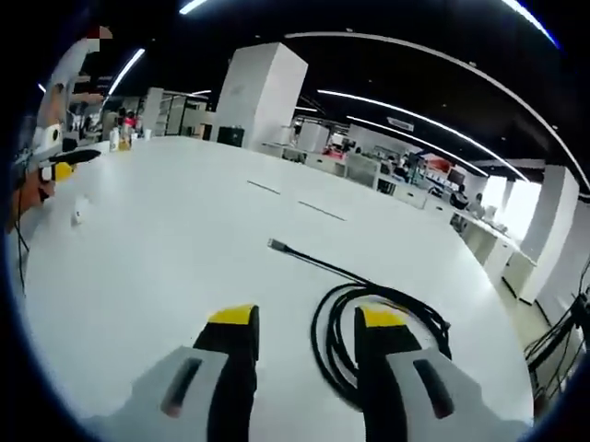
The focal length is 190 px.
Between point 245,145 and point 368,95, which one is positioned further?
point 368,95

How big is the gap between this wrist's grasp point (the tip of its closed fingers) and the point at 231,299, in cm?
8.8

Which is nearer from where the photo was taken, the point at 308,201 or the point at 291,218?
the point at 291,218

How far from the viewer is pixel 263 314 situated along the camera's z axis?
157mm

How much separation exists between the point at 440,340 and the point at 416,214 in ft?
2.242

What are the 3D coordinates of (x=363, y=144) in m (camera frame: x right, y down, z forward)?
(1.709, -2.387, 5.277)

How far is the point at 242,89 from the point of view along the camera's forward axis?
2.589 m

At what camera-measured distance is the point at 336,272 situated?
0.246 metres

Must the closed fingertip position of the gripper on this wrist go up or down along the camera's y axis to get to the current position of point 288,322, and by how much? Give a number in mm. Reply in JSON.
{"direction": "down", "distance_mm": 32}

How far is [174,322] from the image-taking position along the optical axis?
0.382ft

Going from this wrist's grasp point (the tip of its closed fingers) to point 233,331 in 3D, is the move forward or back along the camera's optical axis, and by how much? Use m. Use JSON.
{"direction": "back", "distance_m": 0.051}

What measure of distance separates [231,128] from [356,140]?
12.936ft

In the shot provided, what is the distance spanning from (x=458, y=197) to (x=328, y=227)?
320.4 cm

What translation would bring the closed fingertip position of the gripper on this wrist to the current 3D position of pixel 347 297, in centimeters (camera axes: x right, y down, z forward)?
(3.2, 2.3, 6.6)

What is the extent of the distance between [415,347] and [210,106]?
429.4 cm

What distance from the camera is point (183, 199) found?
0.322 meters

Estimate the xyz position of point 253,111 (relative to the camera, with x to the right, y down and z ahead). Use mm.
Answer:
(-827, -1776, 2625)

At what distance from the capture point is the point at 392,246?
36.6 centimetres

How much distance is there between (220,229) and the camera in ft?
0.868

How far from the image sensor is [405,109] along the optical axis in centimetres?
381.6

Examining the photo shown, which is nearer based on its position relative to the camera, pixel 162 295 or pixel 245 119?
pixel 162 295

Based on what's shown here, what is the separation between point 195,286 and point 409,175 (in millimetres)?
5997

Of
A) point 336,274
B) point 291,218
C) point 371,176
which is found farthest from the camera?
point 371,176

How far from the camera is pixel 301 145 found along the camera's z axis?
2.575 m

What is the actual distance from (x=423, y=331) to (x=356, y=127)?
594.0cm

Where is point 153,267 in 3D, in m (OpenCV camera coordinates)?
(-0.164, 0.047, 0.157)

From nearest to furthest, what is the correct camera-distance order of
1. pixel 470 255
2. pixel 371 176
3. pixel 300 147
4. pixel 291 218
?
1. pixel 291 218
2. pixel 470 255
3. pixel 371 176
4. pixel 300 147
